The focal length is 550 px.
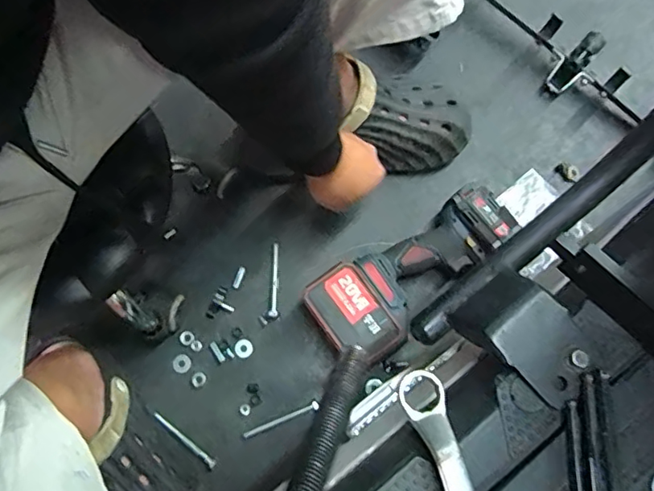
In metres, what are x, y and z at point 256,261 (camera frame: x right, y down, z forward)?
(-0.090, 0.020, 0.699)

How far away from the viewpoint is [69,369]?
0.57 metres

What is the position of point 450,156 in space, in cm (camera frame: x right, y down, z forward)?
(15.9, -11.5, 71.3)

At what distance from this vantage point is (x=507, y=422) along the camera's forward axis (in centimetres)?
32.3

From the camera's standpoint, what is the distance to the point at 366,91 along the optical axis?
63.2 centimetres

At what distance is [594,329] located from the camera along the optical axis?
34.0cm

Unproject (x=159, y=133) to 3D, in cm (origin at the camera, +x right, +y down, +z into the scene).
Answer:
(-17.1, -11.5, 56.0)

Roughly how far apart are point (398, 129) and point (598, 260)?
0.39 meters

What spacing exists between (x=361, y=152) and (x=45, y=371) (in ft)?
1.29

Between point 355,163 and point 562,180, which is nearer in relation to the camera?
point 355,163

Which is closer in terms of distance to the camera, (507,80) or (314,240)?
(314,240)

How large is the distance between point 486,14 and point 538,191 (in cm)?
26.9

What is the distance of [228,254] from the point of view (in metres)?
0.70

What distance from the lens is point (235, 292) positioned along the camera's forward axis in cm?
69.0

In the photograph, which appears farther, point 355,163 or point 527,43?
point 527,43

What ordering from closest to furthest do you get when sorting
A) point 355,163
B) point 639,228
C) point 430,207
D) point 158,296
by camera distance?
point 639,228, point 355,163, point 158,296, point 430,207

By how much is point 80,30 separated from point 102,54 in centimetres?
2.3

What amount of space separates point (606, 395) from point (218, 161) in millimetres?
526

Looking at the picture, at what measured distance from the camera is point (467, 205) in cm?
66.5

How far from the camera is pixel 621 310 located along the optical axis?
328mm

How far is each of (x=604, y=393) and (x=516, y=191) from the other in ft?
1.50

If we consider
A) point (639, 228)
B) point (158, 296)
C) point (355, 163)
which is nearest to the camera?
point (639, 228)

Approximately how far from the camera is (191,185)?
688mm
